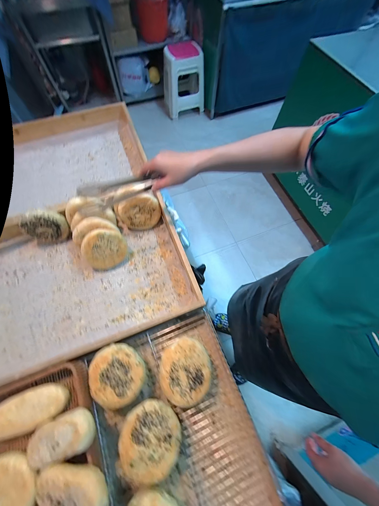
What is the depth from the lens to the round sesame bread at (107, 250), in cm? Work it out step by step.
Edge pixels: (80, 249), (128, 249)
Real size across the line of sight ≈ 13.1 cm
Apparent size = 128 - 80 = 48 px
Focal length ≈ 190 px
Distance = focal length × real size / apparent size = 190 × 13.1 / 48 = 51.9 cm
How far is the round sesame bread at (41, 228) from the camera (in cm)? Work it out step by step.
Edge pixels: (18, 225), (69, 227)
Real size across the line of sight ≈ 14.3 cm
Apparent size = √((69 - 18)² + (227 - 225)²) = 51 px
Distance = focal length × real size / apparent size = 190 × 14.3 / 51 = 53.3 cm
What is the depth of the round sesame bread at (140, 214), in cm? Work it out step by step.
Edge pixels: (119, 220), (159, 204)
Real size across the line of sight ≈ 13.2 cm
Apparent size = √((159 - 119)² + (220 - 204)²) = 43 px
Distance = focal length × real size / apparent size = 190 × 13.2 / 43 = 58.3 cm
